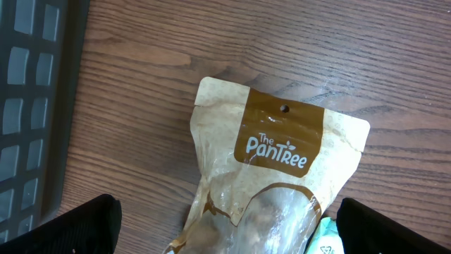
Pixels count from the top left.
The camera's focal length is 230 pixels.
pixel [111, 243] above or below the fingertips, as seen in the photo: Below.
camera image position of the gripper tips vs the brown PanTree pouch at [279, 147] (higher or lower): Lower.
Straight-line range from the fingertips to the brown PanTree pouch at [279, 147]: 0.099 m.
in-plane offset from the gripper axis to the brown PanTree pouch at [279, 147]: Right 0.043 m and down 0.022 m.
